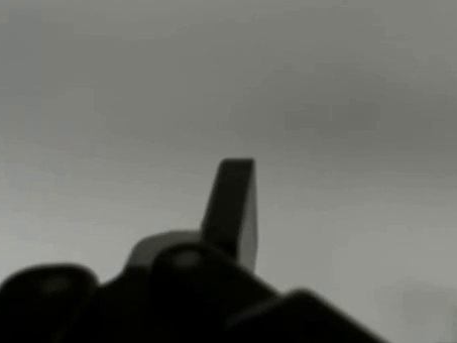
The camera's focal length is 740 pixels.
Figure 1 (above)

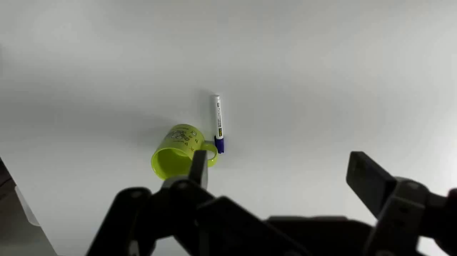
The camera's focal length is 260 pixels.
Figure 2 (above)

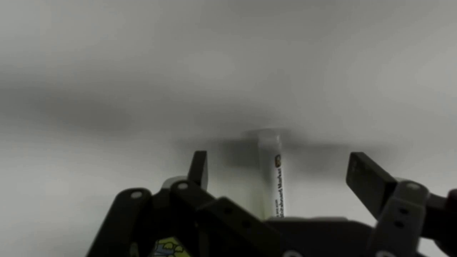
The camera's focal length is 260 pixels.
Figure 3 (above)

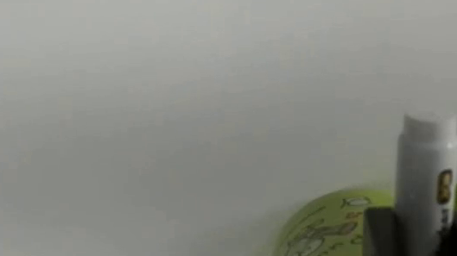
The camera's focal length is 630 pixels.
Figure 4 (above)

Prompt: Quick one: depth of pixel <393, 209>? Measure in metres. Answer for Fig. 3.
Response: 0.092

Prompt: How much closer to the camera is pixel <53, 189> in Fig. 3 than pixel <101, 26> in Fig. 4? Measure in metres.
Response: 0.071

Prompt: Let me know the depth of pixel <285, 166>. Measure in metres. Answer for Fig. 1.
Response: 0.306

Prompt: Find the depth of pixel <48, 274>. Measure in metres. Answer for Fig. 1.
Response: 0.114

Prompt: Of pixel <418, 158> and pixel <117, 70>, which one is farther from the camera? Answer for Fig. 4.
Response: pixel <117, 70>

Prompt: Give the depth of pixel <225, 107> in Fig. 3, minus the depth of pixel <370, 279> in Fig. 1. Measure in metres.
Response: -0.154

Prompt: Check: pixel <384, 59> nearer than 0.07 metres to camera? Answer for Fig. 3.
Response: No.

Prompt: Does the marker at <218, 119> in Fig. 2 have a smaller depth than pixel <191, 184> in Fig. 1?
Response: No.

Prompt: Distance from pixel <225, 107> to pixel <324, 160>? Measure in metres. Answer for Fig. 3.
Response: 0.078

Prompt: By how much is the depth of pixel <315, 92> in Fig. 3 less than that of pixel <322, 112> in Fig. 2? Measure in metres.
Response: 0.361

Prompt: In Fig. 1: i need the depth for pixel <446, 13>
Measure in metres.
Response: 0.268

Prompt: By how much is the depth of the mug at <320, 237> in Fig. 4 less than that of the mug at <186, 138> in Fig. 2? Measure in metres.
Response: 0.266

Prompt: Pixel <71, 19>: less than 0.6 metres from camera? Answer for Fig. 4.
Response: Yes.

